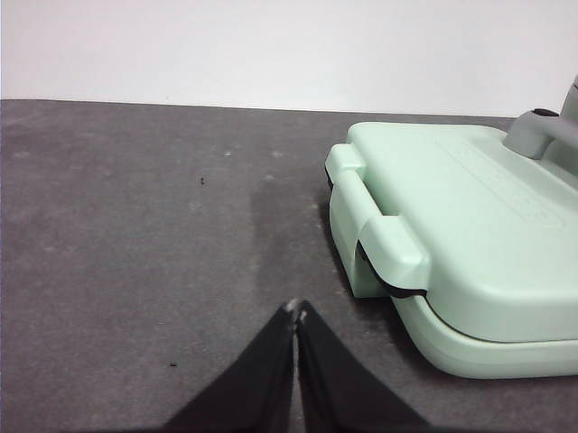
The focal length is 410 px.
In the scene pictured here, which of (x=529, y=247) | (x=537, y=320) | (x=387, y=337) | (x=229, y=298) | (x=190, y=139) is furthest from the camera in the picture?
(x=190, y=139)

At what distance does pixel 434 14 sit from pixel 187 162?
1.564 feet

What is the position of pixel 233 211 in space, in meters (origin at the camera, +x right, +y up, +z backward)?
(-0.062, 0.005, -0.409)

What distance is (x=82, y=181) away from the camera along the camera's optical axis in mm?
435

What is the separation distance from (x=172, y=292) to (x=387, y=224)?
0.540 ft

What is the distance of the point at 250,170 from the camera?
1.605 ft

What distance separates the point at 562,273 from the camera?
0.211 metres

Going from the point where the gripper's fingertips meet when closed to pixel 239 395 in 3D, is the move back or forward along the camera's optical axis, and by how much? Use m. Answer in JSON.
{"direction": "back", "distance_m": 0.049}

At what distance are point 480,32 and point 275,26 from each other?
34.6 centimetres

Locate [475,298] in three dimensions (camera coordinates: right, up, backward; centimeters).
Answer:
(8.7, -4.0, -20.1)

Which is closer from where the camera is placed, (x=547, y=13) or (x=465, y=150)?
(x=465, y=150)

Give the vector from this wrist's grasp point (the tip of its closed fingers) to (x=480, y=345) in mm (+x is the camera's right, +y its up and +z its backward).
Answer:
(92, -35, -85)

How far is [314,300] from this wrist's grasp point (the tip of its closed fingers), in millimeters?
188

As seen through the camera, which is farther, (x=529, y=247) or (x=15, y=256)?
(x=15, y=256)

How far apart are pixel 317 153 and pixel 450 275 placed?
36.0 cm

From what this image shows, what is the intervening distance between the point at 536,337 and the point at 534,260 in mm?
40

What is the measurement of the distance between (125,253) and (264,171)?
0.202 meters

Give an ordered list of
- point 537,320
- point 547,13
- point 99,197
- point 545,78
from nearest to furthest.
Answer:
point 537,320, point 99,197, point 547,13, point 545,78

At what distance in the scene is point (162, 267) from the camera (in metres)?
0.327

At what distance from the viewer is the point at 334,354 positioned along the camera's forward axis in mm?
88

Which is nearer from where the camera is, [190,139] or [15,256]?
[15,256]

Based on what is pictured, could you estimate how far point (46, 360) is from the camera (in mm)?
247

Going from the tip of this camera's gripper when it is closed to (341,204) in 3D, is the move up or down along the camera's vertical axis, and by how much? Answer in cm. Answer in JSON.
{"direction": "up", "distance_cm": 3.9}

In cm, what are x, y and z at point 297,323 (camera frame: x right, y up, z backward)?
(0.0, -2.8, -10.7)

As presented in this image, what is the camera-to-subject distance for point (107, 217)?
381 millimetres

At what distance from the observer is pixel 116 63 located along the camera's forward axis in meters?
0.640

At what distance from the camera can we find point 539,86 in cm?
75.8
